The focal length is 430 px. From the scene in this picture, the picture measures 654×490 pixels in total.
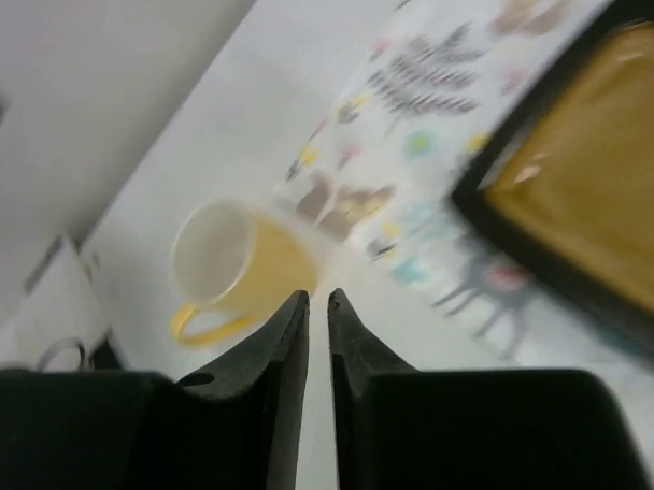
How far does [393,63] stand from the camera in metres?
0.39

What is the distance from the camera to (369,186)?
1.188 feet

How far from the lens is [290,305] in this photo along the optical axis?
13.8 cm

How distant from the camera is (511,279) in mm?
283

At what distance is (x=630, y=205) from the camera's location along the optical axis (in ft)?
0.84

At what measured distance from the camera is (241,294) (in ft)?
0.94

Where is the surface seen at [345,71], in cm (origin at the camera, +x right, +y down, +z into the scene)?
(1.8, -17.0, 41.5)

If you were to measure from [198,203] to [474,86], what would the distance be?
0.30 m

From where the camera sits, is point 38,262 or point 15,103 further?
point 38,262

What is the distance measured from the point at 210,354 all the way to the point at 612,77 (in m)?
0.31

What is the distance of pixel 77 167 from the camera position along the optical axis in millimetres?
552

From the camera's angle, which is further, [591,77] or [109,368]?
[109,368]

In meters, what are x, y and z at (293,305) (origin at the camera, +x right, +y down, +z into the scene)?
(-0.011, 0.020, 0.137)

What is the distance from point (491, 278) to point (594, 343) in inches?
2.82

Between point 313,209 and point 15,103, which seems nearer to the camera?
point 313,209

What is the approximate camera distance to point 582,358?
0.819ft

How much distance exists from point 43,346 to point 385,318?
0.46 meters
